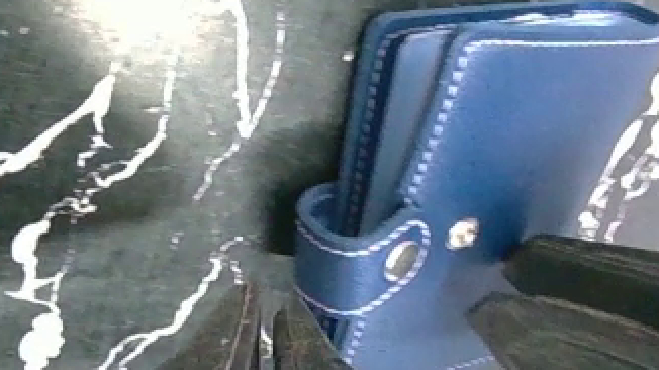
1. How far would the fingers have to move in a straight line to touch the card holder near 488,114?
The gap from the gripper tips to the card holder near 488,114 is around 0.061 meters.
